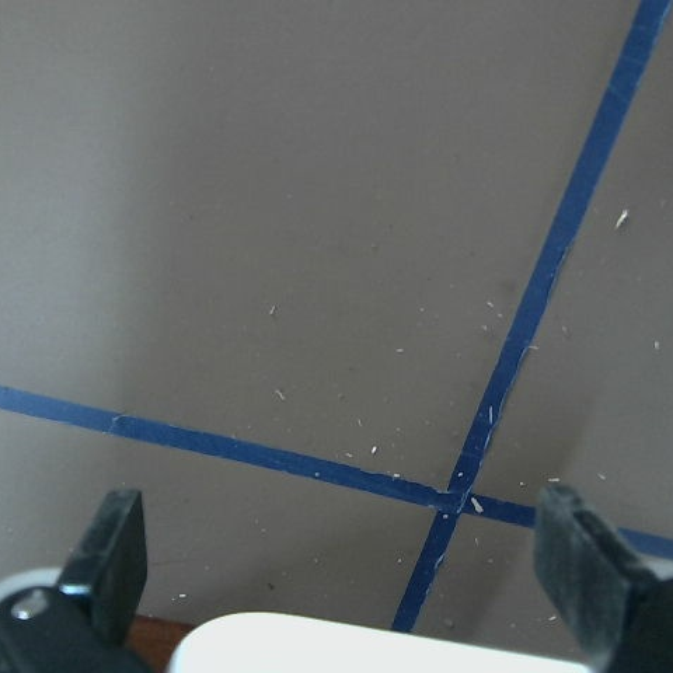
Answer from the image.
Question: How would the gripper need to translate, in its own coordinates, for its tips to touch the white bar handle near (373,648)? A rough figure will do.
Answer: 1 centimeter to the right, 5 centimeters down and 1 centimeter forward

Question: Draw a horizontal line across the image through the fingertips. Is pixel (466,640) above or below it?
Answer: below

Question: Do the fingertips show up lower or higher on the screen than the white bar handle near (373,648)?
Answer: higher

